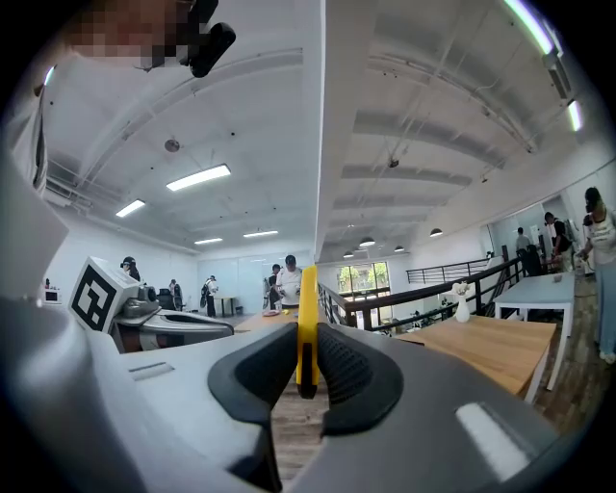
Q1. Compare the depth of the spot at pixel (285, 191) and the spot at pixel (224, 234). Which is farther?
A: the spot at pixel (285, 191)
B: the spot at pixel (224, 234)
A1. B

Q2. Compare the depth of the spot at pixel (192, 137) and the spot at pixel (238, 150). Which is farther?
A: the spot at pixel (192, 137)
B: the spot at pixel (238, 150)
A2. B

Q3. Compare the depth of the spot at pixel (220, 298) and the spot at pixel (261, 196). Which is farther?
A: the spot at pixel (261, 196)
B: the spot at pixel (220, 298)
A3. B

